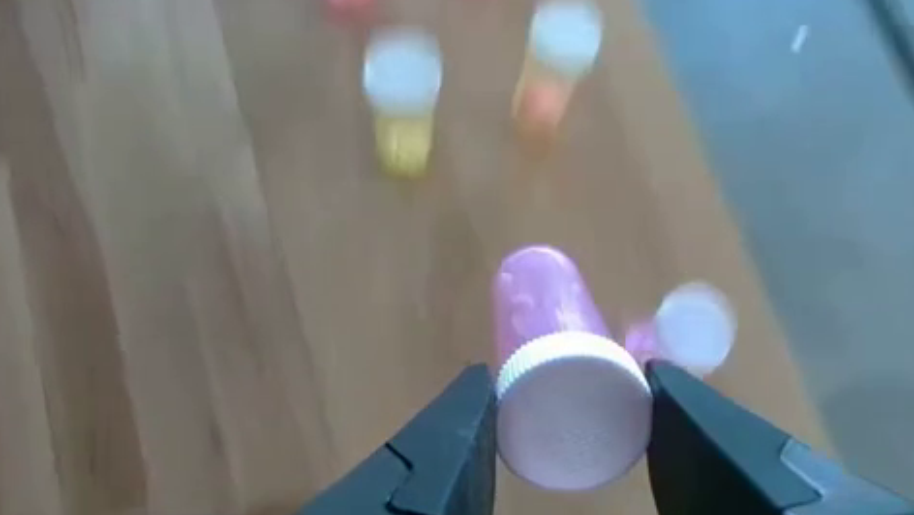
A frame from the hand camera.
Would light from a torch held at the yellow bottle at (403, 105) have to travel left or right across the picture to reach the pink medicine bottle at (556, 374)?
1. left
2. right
2
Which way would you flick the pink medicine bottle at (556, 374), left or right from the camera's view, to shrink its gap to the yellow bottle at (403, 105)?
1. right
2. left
2
